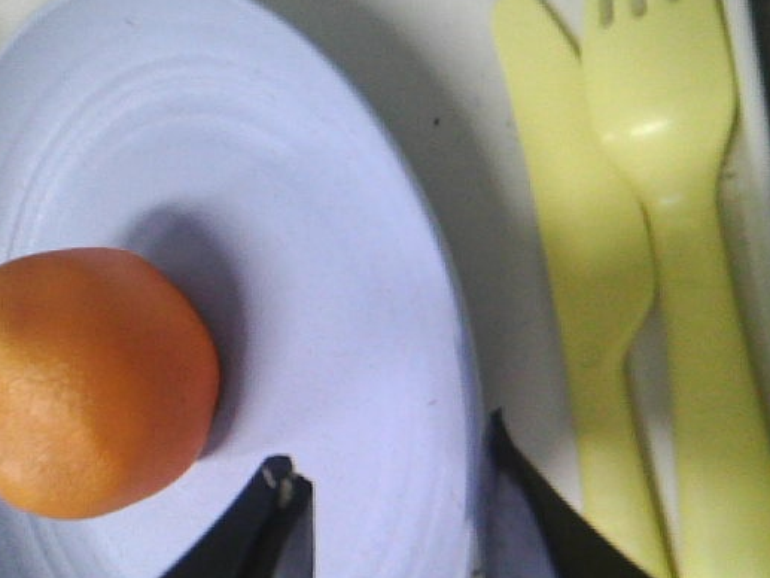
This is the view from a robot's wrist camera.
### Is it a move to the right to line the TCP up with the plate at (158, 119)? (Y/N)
N

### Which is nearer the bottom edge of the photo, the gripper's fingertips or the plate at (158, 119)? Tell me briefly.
The gripper's fingertips are closer to the bottom edge than the plate at (158, 119).

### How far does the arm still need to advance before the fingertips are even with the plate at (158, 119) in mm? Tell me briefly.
Approx. 121 mm.

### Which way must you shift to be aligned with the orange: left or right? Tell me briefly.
Going by the photo, left.

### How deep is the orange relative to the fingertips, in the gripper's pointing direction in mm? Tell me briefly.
Approx. 49 mm.

